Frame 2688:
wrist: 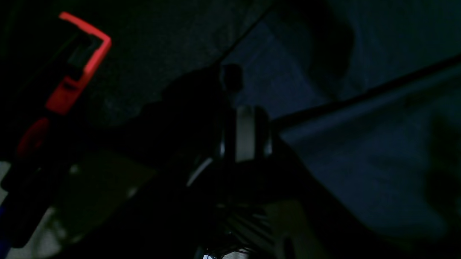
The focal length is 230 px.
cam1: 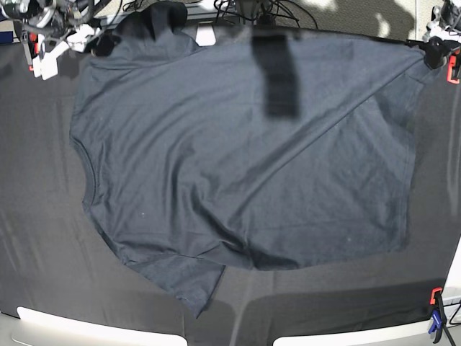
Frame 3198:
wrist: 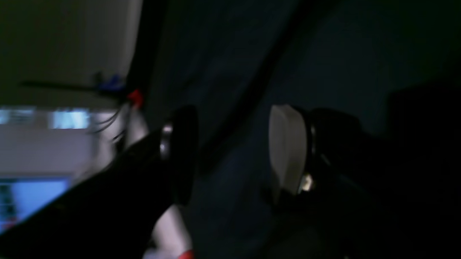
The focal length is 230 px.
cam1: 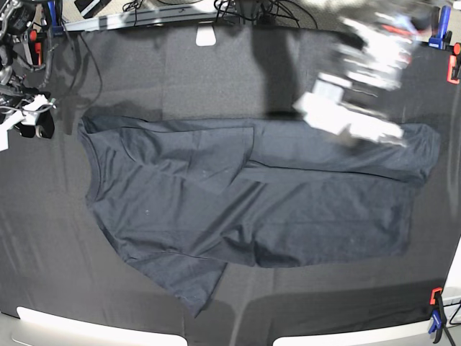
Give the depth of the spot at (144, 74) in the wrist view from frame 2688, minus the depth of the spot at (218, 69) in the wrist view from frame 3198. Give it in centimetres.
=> -9.0 centimetres
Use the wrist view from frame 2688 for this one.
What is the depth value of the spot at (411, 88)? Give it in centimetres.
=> about 24.7 centimetres
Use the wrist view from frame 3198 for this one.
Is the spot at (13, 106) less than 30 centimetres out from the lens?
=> no
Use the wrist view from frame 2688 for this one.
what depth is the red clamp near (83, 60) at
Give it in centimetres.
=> about 14.4 centimetres
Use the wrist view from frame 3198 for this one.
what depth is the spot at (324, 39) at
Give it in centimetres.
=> about 16.0 centimetres
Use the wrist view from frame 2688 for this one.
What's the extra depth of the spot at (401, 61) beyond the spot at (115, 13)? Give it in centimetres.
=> about 8.3 centimetres
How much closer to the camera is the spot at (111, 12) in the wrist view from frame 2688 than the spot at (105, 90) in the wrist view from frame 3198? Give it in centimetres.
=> 52.6 centimetres
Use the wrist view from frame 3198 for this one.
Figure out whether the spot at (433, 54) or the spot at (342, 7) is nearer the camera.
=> the spot at (433, 54)
